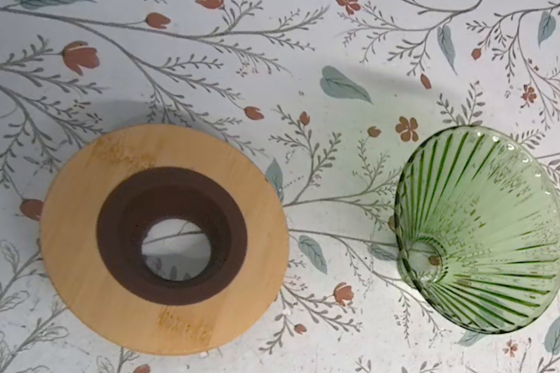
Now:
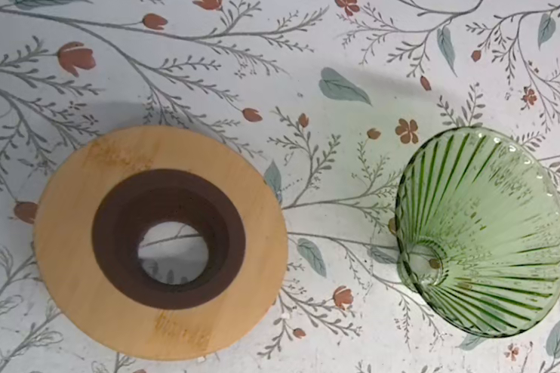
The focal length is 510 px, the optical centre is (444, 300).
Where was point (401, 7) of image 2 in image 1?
[401, 6]
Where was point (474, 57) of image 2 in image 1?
[474, 55]
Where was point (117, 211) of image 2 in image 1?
[121, 208]
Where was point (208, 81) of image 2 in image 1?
[210, 80]
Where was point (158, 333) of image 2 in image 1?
[162, 328]
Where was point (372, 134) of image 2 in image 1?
[372, 131]
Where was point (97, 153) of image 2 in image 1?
[101, 151]
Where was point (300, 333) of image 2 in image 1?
[300, 329]
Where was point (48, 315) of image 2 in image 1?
[54, 310]
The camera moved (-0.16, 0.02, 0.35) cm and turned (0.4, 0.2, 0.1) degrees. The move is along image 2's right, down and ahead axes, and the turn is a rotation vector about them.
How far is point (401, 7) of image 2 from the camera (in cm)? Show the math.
Same point in image 1: (401, 6)
Lens distortion: small, but non-square pixels can throw off triangulation
Depth by eye ≈ 33.5 cm
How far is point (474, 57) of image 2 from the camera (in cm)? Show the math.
Same point in image 1: (474, 55)
Lens distortion: small, but non-square pixels can throw off triangulation
Depth by eye ≈ 35.6 cm
